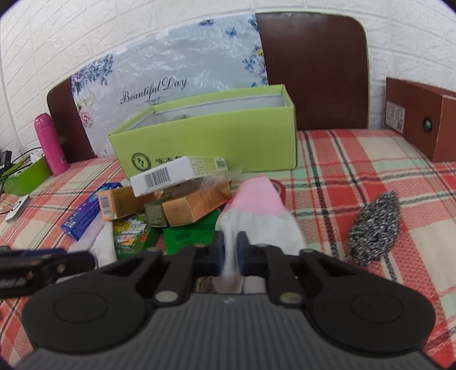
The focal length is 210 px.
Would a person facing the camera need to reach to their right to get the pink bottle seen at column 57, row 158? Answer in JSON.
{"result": "yes"}
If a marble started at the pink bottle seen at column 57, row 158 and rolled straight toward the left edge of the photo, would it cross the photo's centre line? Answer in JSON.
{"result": "no"}
